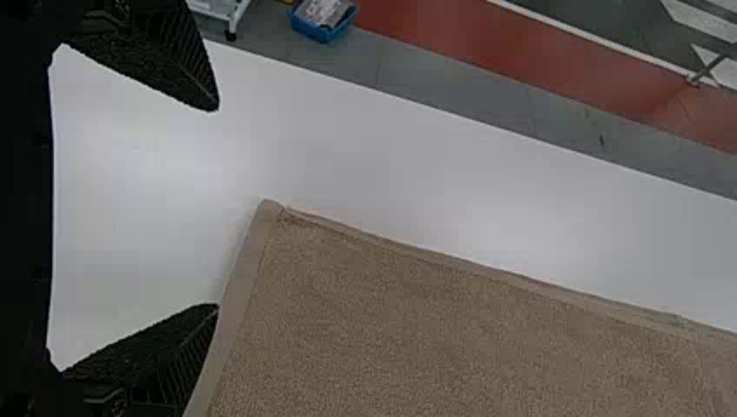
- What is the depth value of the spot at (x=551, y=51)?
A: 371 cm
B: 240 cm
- B
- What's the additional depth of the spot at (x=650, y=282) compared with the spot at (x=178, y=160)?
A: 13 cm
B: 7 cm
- B
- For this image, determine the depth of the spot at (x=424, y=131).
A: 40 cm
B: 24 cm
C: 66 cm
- A
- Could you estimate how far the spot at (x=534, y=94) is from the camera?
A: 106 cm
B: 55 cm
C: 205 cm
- C
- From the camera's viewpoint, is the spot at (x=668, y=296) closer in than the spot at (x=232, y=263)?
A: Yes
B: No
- B
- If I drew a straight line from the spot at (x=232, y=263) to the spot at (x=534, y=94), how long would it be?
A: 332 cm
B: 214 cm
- B
